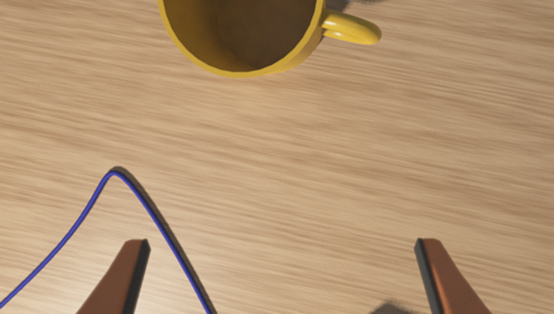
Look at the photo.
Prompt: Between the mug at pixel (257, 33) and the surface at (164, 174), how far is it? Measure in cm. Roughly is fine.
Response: Looks like 14 cm.

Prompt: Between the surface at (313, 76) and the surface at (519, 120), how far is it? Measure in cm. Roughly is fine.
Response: Looks like 16 cm.

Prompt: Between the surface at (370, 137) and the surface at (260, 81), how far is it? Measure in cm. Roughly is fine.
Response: Looks like 10 cm.

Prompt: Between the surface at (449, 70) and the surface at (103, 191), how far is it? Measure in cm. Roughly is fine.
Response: Looks like 30 cm.

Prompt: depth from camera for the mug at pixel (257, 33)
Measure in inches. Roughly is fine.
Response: Maybe 12 in.

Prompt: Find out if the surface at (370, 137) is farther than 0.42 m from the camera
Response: No

